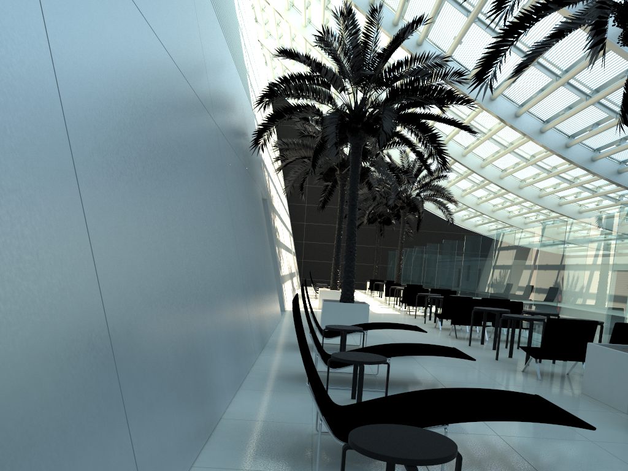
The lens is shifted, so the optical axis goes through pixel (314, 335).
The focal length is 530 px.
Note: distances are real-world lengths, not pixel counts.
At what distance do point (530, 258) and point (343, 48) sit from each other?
6505 mm

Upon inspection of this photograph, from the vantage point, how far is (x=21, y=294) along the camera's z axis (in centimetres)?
182

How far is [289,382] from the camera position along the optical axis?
627cm

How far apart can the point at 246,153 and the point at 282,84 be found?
5.62ft

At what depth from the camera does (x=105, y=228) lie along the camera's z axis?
2686 millimetres

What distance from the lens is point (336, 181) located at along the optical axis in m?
17.7

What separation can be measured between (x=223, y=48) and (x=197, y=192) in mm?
6048

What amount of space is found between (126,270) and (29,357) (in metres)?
1.15

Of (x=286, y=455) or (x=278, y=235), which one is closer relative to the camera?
(x=286, y=455)

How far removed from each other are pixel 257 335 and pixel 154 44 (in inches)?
179

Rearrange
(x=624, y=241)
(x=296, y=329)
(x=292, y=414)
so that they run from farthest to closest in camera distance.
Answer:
(x=624, y=241)
(x=292, y=414)
(x=296, y=329)

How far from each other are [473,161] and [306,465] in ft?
73.0

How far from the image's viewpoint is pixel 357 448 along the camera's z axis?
103 inches

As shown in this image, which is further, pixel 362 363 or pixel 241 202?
pixel 241 202

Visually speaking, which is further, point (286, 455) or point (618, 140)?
point (618, 140)

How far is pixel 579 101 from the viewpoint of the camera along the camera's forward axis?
15056mm

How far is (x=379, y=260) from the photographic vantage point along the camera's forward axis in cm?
3620

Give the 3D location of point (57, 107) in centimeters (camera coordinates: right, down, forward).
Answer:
(-112, -100, 234)

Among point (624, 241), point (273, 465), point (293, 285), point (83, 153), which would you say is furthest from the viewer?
point (293, 285)

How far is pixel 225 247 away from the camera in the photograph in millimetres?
6449

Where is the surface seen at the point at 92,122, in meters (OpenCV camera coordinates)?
(-1.13, -1.08, 2.73)

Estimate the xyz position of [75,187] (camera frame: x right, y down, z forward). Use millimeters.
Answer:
(-1071, -662, 2398)

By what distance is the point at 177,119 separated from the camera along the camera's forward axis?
4814 mm
